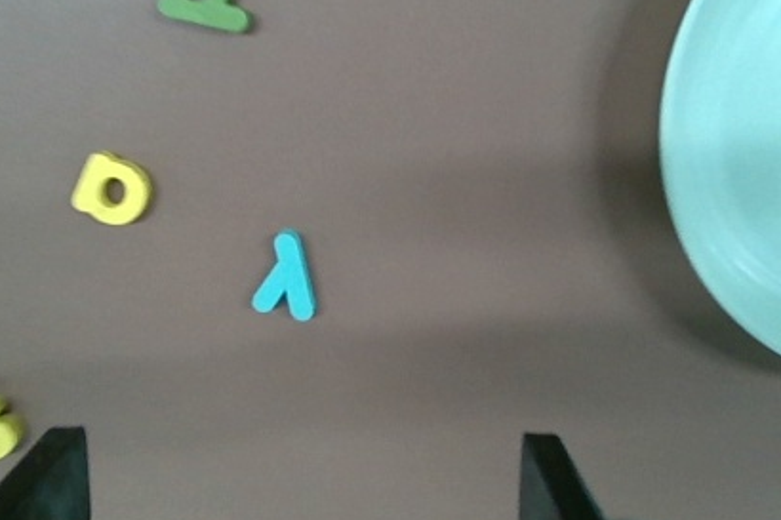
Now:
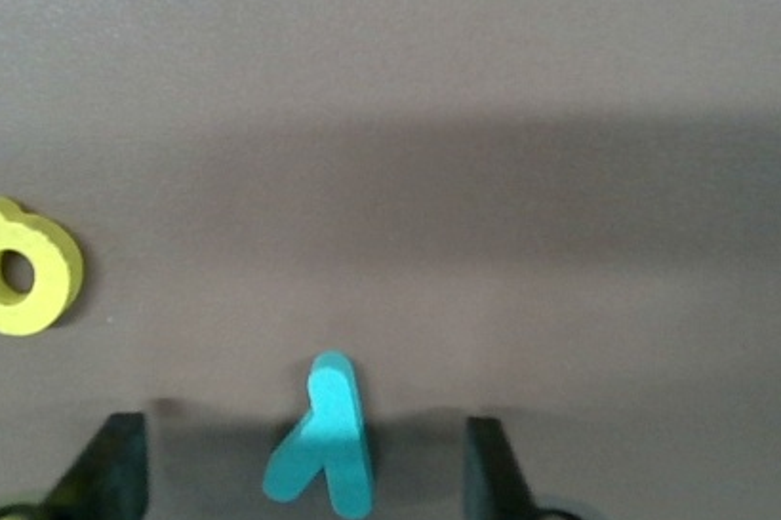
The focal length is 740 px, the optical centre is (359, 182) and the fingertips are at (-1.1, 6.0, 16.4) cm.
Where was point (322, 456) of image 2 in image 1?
[284, 285]
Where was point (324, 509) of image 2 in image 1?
[287, 315]
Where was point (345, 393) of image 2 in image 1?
[296, 250]
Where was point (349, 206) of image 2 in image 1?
[293, 148]
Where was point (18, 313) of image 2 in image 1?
[117, 212]
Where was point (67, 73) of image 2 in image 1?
[139, 82]
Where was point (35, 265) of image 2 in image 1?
[126, 185]
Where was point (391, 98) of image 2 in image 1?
[311, 88]
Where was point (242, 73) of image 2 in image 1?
[232, 78]
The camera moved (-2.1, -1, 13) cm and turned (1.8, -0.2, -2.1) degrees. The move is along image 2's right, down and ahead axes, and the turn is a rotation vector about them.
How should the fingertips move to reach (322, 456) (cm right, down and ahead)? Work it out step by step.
In image 1: (284, 285)
Lens distortion: small
Without the rotation = (284, 285) rotated by (-1.8, 0.2, 2.1) degrees = (282, 306)
Disparity in y = 306 - 456 = -150 px
Pixels from centre = 306 - 182 = 124 px
Depth = (focal length * move down - pixels from centre * move ahead) / disparity = (740 * (-1) - 124 * 13) / (-150) = (-740 - 1612) / (-150) = -2352 / (-150) = 15.7 cm
Right of the camera = (x - centre x) * depth / focal length = (322 - 359) * 15.7 / 740 = -0.8 cm
Down from the camera = (y - centre y) * depth / focal length = (456 - 182) * 15.7 / 740 = 5.8 cm
From the fingertips = (right, down, depth) - fingertips = (-0.8, 5.8, 15.7) - (-1.1, 6.0, 16.4) = (0.3, -0.2, -0.7) cm
Between the fingers? yes
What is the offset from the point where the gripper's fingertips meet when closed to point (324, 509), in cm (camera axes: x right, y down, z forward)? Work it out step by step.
In image 1: (287, 315)
Lens distortion: small
Without the rotation = (287, 315) rotated by (-1.8, 0.2, 2.1) degrees = (284, 336)
Disparity in y = 336 - 509 = -173 px
Pixels from centre = 336 - 182 = 154 px
Depth = (focal length * move down - pixels from centre * move ahead) / disparity = (740 * (-1) - 154 * 13) / (-173) = (-740 - 2002) / (-173) = -2742 / (-173) = 15.8 cm
Right of the camera = (x - centre x) * depth / focal length = (324 - 359) * 15.8 / 740 = -0.7 cm
Down from the camera = (y - centre y) * depth / focal length = (509 - 182) * 15.8 / 740 = 7.0 cm
From the fingertips = (right, down, depth) - fingertips = (-0.7, 7.0, 15.8) - (-1.1, 6.0, 16.4) = (0.4, 1.0, -0.6) cm
Between the fingers? maybe
